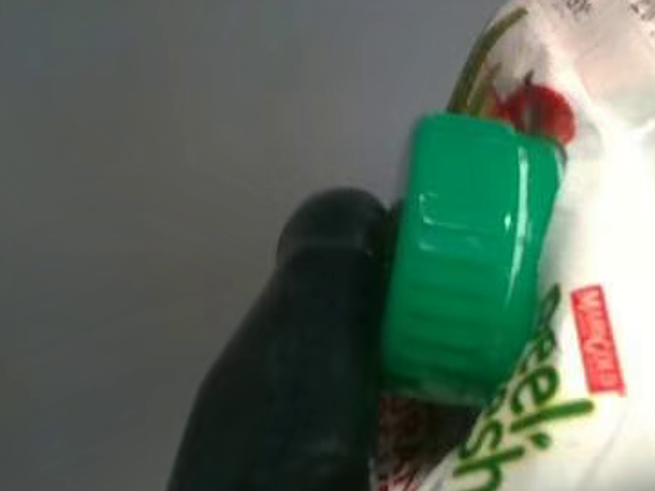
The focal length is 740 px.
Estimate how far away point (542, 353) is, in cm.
6.5
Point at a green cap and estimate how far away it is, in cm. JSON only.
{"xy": [482, 181], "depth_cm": 6.7}
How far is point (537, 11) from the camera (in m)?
0.09
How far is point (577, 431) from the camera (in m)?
0.07
